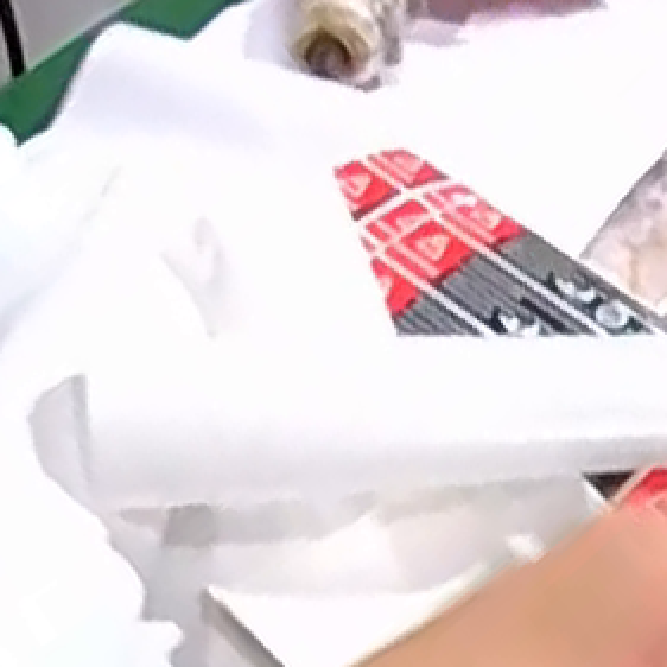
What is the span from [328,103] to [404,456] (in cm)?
22.6

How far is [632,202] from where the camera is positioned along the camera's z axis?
59.7cm

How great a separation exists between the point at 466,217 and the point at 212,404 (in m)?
0.131

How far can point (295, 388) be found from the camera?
17.78 inches

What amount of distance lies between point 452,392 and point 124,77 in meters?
0.260

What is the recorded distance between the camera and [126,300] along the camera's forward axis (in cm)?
48.6

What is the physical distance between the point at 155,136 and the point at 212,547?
187 millimetres

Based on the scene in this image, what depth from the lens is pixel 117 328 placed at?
47.5 centimetres

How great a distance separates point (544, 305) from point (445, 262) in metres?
0.037

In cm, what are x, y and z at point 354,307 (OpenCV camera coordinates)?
(0.7, -0.8, 49.3)

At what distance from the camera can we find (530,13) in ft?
2.503

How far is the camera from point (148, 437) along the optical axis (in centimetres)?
43.0

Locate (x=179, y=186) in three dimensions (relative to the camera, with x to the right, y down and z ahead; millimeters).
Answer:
(-49, -47, 543)

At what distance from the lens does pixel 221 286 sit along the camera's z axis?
49.5 centimetres

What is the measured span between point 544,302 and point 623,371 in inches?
2.21

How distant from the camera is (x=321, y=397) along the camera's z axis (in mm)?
448

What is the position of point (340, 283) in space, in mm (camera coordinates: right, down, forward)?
(2, -15, 502)

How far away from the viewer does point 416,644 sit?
0.829ft
